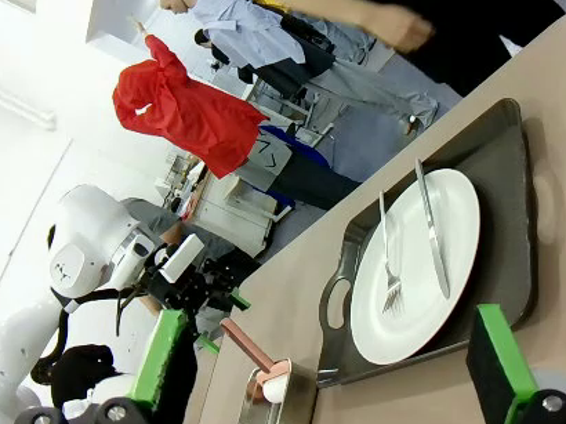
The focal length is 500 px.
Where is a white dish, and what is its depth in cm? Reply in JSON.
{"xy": [388, 336], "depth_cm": 58.4}
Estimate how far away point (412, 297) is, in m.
0.588
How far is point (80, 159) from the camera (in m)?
4.892
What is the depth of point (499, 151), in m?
0.575
